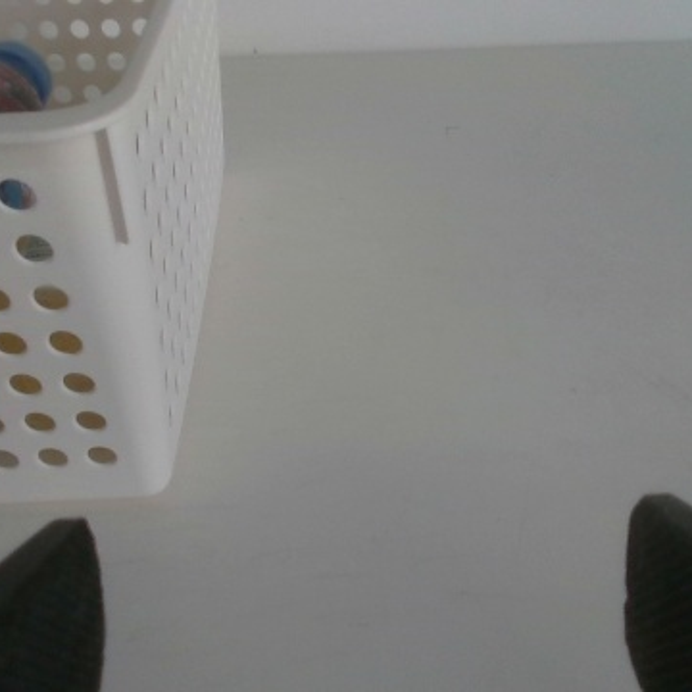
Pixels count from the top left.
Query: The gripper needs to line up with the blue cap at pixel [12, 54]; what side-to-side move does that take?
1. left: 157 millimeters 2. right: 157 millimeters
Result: 1.
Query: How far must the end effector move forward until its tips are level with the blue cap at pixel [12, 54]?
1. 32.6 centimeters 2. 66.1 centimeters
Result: 1.
